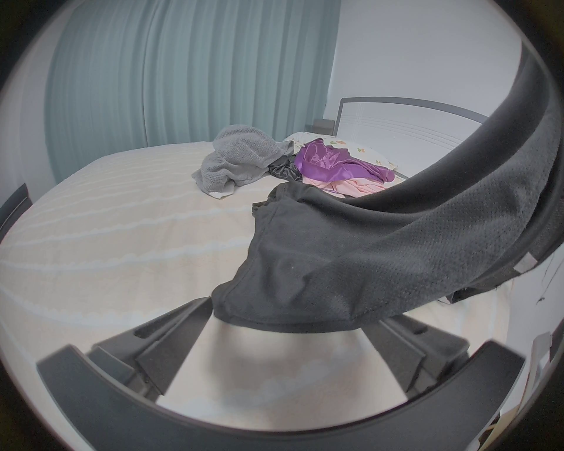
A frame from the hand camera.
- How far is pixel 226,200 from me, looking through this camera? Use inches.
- 10.4 inches
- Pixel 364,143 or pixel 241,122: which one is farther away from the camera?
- Pixel 241,122
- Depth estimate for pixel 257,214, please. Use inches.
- 8.2 inches
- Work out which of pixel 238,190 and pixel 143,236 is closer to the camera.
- Pixel 143,236
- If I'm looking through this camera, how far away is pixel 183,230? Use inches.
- 7.3 inches
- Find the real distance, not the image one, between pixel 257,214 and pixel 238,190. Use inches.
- 5.0 inches
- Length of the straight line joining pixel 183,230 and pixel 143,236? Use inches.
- 2.4 inches
